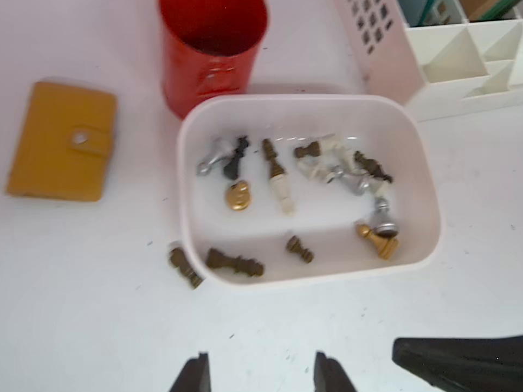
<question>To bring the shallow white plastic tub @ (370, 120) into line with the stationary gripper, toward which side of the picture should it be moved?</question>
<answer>left</answer>
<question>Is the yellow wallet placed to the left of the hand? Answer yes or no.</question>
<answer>yes</answer>
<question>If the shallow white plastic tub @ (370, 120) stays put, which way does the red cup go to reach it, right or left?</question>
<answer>right</answer>
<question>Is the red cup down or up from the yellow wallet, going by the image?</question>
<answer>up</answer>
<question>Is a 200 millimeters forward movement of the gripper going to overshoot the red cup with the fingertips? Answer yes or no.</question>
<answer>no</answer>
